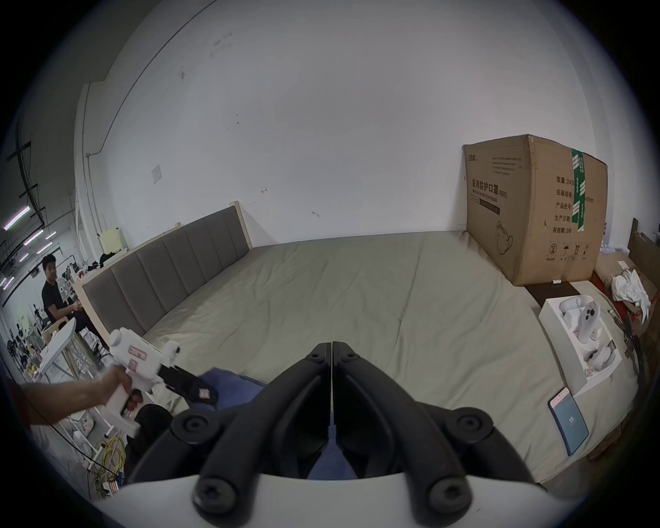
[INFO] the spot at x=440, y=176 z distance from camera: 90.0 cm
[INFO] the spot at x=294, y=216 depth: 125.0 cm
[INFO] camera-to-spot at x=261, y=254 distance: 122.0 cm
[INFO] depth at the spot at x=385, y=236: 108.0 cm
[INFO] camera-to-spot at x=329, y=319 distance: 55.5 cm
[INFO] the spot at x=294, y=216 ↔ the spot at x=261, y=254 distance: 33.0 cm
